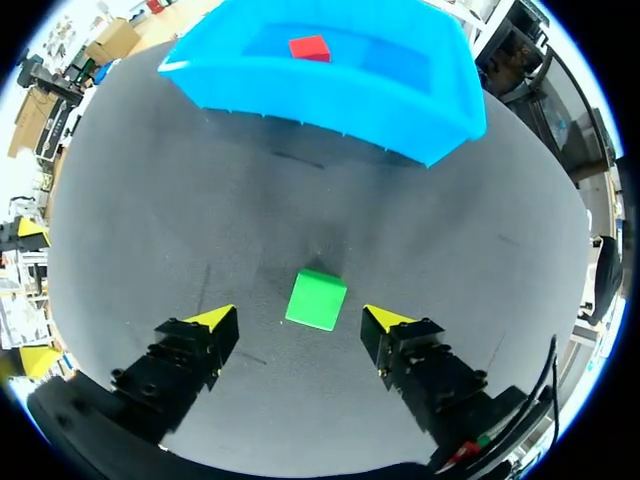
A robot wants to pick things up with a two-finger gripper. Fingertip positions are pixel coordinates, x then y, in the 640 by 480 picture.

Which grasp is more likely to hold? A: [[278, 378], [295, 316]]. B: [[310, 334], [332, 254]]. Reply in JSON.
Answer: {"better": "B", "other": "finger_hits_object"}

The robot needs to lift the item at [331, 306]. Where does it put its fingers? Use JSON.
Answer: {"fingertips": [[280, 283], [354, 305]]}

